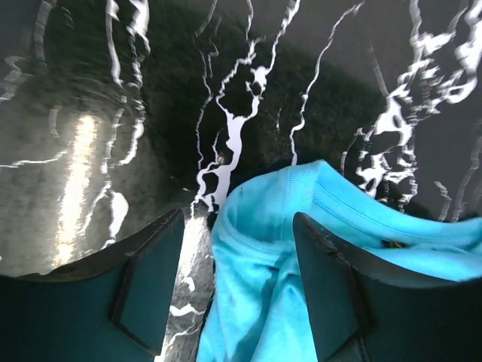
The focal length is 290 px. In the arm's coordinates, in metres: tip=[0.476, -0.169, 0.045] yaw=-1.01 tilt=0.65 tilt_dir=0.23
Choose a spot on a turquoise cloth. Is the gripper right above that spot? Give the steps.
Turquoise cloth: pixel (257, 322)
Going straight down, the gripper lands at: (232, 212)
Gap right in the image ≈ 0.013 m
Gap up in the image ≈ -0.066 m
Image right, in the arm's axes = (cos(yaw), sin(yaw)) = (cos(-1.01), sin(-1.01)) = (0.532, -0.847)
Image up, in the arm's axes = (-sin(yaw), cos(yaw)) = (0.847, 0.532)
Move = gap right × image right + gap up × image up = 0.013 × (0.532, -0.847) + (-0.066) × (0.847, 0.532) = (-0.049, -0.046) m
Goal = tip + move = (0.476, -0.169) + (-0.049, -0.046) = (0.427, -0.215) m
Length of the move = √((-0.049)² + (-0.046)²) = 0.067 m
Lined up (within 0.02 m)? 0.067 ≥ 0.02, so no
